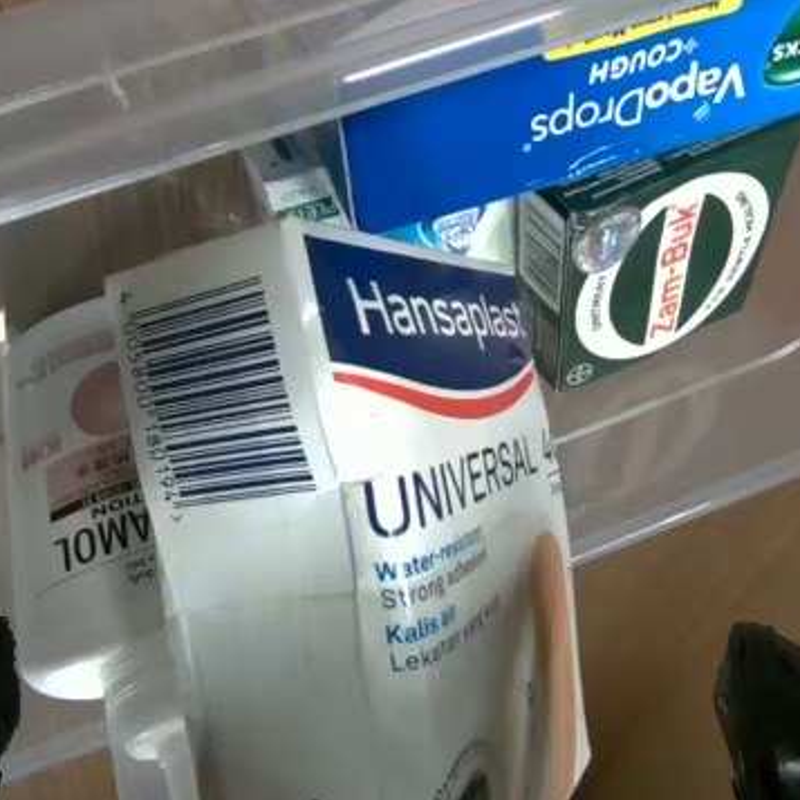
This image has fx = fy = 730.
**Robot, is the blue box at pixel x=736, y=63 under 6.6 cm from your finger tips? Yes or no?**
No

